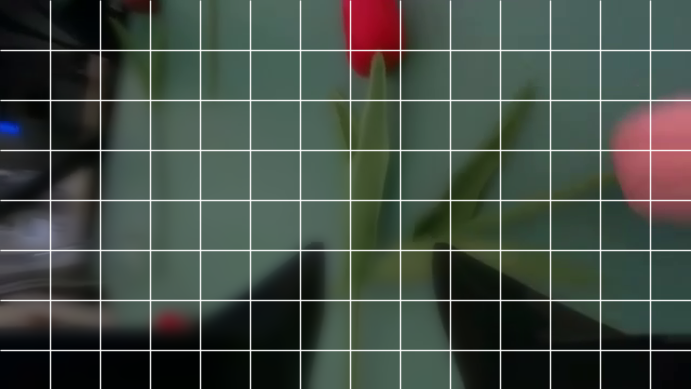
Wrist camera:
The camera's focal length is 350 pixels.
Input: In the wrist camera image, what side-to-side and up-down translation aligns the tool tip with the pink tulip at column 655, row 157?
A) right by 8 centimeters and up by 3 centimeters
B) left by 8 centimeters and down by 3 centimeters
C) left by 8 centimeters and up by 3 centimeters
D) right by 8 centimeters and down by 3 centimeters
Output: A
